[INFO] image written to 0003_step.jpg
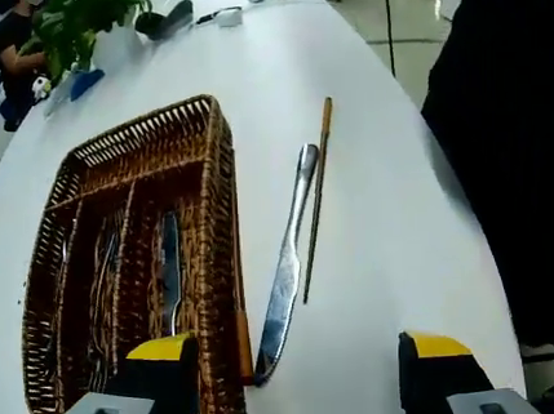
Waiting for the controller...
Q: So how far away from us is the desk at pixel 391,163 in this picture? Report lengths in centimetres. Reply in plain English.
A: 24.7 centimeters from the camera.
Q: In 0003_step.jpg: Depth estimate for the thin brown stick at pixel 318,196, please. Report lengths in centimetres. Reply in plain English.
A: Estimated at 24.4 centimeters.
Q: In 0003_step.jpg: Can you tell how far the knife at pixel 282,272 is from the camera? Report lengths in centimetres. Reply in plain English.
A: Depth: 21.5 centimeters.
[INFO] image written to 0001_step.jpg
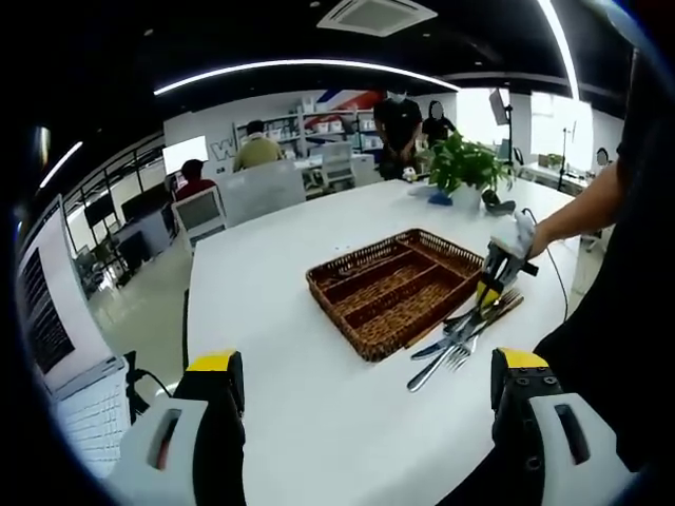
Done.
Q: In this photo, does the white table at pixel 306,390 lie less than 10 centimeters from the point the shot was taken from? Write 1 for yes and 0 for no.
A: 0
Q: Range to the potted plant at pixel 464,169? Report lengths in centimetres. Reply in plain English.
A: I'd estimate 72.8 centimeters.
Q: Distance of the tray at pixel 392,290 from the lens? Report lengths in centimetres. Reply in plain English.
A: Depth: 41.9 centimeters.
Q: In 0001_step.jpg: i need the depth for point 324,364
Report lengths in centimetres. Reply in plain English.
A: Looks like 33.6 centimeters.
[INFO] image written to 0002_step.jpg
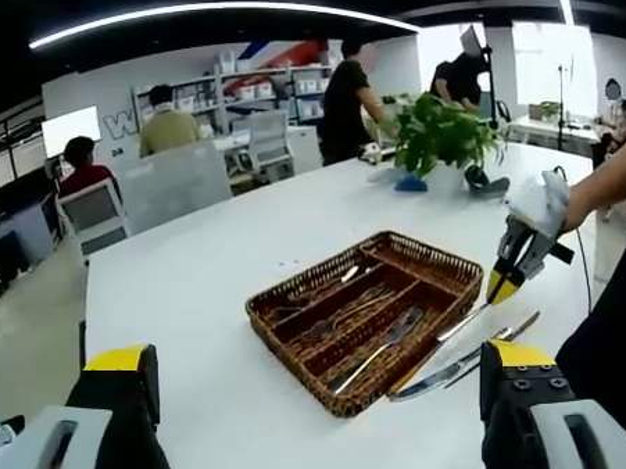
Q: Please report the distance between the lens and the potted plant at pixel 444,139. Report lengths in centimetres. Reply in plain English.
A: Looks like 75.3 centimeters.
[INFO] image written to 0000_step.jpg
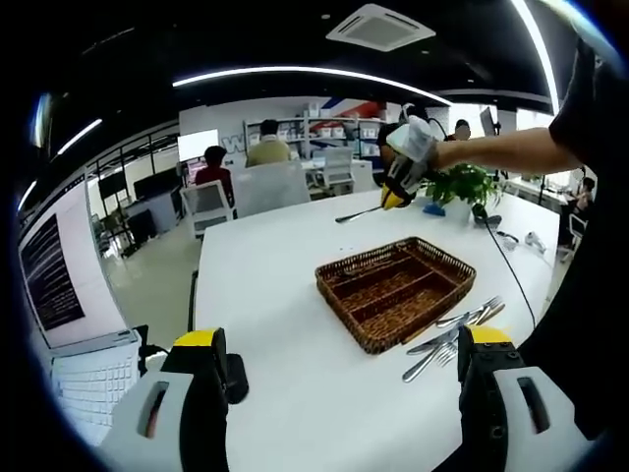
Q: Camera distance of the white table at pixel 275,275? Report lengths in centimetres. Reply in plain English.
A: Estimated at 56.3 centimeters.
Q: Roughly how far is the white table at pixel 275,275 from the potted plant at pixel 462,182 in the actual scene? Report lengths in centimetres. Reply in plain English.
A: About 78.9 centimeters, straight-line.
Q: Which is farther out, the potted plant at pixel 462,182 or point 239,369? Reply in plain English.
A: That would be the potted plant at pixel 462,182.
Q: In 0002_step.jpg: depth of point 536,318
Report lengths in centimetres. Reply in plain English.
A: The camera is 37.6 centimeters from point 536,318.
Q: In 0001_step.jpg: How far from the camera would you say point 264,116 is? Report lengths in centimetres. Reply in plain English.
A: I'd say 422.0 centimeters.
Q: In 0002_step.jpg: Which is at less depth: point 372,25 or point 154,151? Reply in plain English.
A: Point 154,151 sits closer.
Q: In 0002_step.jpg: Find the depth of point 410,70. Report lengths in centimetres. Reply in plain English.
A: 496.3 centimeters from the camera.
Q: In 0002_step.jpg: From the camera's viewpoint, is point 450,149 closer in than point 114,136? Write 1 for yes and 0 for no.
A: 1
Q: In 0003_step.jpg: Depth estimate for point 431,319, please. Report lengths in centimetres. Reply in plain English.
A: Roughly 17.0 centimeters.
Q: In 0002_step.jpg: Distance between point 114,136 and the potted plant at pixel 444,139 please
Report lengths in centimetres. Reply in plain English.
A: Estimated: 512.6 centimeters.
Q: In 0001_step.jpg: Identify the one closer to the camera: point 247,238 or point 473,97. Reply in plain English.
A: Point 247,238, I think.
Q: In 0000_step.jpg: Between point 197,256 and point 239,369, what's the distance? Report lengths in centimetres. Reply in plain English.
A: About 268.3 centimeters.
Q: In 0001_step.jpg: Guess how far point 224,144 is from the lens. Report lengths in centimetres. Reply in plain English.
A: The depth is 411.2 centimeters.
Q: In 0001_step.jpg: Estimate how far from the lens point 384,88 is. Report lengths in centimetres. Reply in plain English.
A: Estimated at 483.5 centimeters.
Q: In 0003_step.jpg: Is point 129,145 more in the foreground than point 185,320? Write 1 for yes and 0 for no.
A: 0
